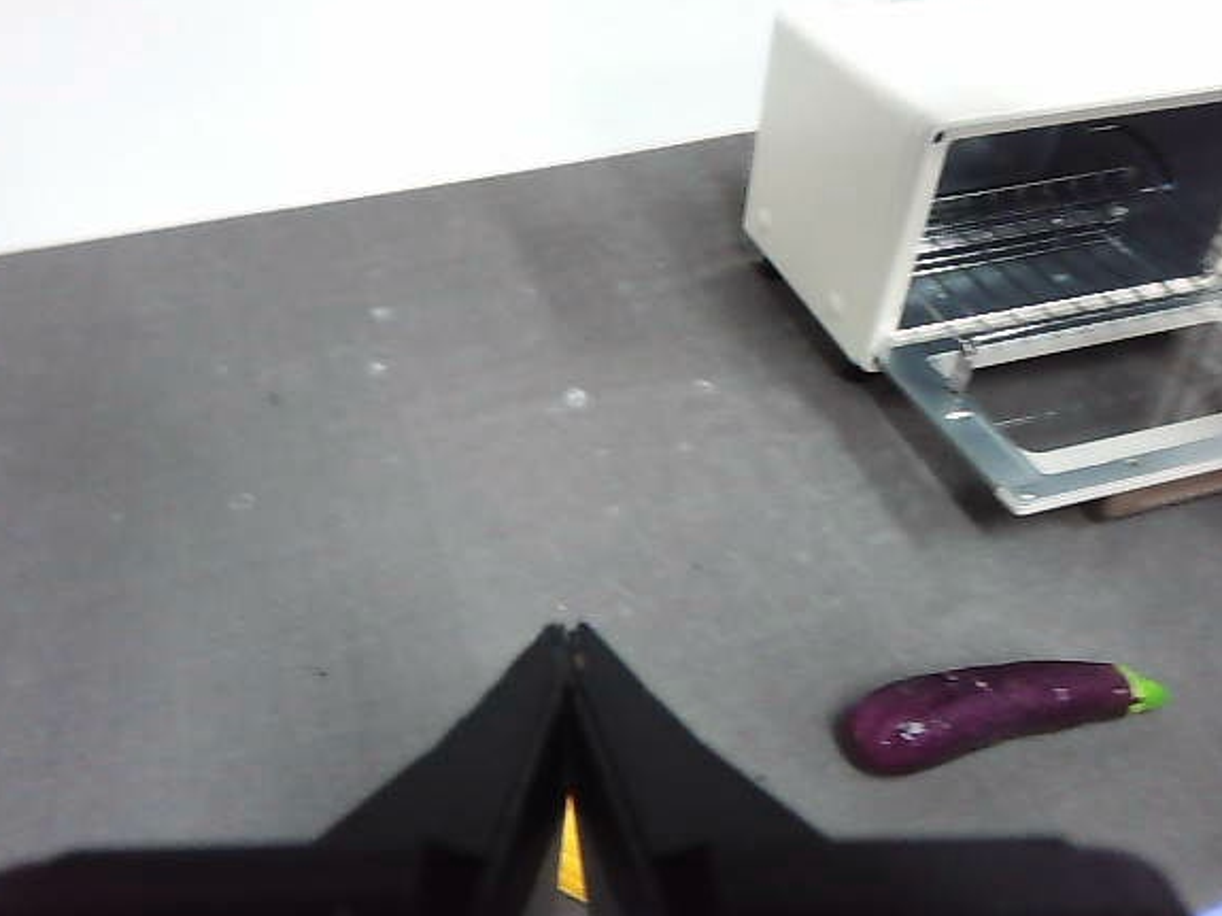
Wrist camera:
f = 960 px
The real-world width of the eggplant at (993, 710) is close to 35 mm.
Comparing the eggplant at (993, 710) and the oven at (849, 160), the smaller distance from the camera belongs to the eggplant.
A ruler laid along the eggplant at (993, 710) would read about 150 mm.
